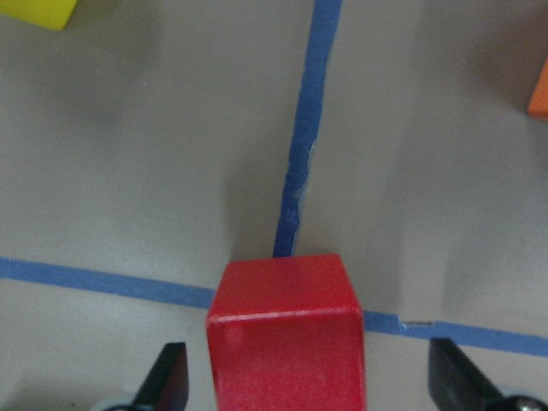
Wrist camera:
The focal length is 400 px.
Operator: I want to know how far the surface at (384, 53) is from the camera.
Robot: 150 millimeters
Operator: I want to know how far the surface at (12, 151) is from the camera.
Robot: 162 millimeters
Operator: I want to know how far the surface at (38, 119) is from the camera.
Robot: 159 millimeters
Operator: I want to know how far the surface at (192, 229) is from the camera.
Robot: 168 millimeters
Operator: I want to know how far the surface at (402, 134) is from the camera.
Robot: 156 millimeters
